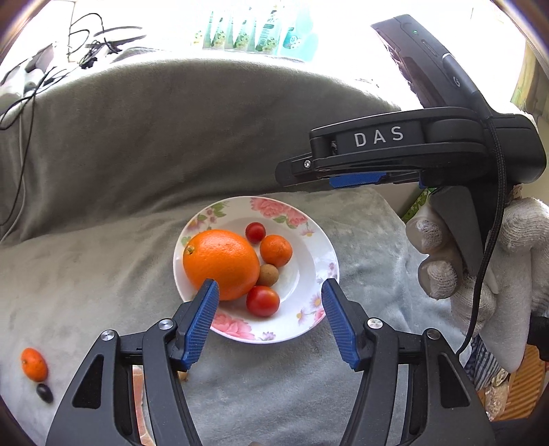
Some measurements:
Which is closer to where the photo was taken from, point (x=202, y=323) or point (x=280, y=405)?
Point (x=202, y=323)
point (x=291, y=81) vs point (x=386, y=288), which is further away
Point (x=386, y=288)
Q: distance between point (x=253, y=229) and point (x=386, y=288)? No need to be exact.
20 centimetres
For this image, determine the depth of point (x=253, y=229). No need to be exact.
25 centimetres
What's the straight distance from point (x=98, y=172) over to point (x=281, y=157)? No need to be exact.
26 centimetres
